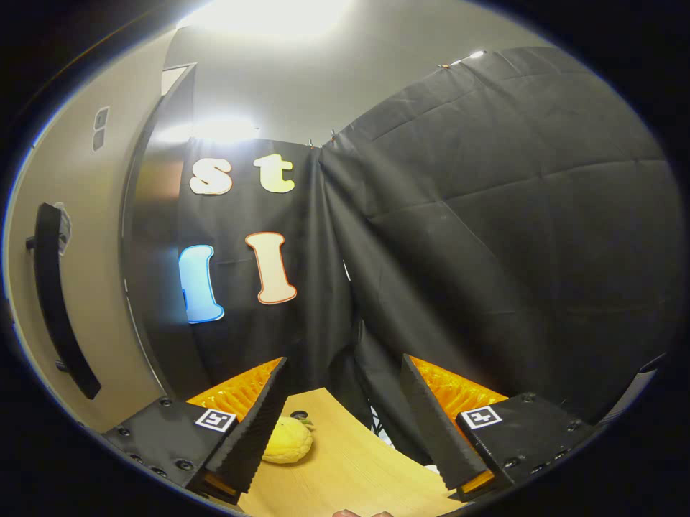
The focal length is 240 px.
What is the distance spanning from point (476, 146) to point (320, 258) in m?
0.770

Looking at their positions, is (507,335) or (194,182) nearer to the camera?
(507,335)

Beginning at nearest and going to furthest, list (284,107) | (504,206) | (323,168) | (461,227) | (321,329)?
(504,206), (461,227), (321,329), (323,168), (284,107)

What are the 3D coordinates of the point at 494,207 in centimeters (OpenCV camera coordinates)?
(38.4, -15.0, 48.4)

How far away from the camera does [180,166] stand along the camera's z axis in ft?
1.477

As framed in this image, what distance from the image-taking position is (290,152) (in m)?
1.091

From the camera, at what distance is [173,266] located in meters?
0.440

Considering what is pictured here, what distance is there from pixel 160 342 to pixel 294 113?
224.2cm

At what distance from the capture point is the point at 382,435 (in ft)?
2.781

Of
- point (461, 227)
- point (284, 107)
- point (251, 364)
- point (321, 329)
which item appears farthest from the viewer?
point (284, 107)

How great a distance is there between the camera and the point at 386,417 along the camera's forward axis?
0.786 metres

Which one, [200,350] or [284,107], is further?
[284,107]

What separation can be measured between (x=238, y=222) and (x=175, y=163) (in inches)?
16.85

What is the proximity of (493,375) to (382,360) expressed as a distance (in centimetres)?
47.0

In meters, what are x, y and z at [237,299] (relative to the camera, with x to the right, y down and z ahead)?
(-0.382, 0.165, 0.737)

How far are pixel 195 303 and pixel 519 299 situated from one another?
0.947m

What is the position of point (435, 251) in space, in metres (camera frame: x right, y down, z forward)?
(0.266, -0.024, 0.638)

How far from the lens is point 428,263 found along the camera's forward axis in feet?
2.174

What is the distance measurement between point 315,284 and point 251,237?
34.3cm

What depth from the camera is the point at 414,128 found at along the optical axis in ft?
2.108

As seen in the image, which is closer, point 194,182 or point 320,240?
point 194,182

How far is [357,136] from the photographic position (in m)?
0.884

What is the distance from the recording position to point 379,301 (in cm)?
82.1
